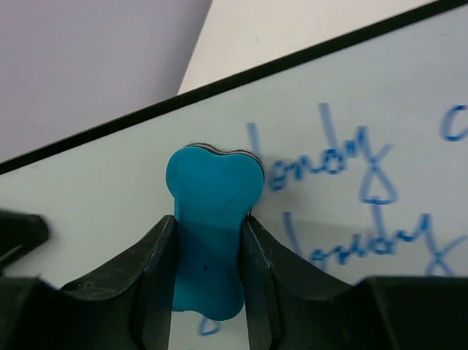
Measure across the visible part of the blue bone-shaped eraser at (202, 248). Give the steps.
Real span: about 6.9 cm
Endpoints: (192, 310), (219, 150)
Span in pixels = sqrt((219 - 192)^2 + (310 - 150)^2) = 162 px
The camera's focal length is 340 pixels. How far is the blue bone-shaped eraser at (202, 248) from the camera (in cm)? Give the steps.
Depth = focal length * real span / span in pixels = 340 * 6.9 / 162 = 14.5 cm
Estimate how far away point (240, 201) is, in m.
0.135
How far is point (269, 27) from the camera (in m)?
0.503
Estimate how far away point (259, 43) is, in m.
0.508
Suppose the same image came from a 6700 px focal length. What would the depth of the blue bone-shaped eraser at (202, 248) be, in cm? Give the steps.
Depth = focal length * real span / span in pixels = 6700 * 6.9 / 162 = 285.4 cm
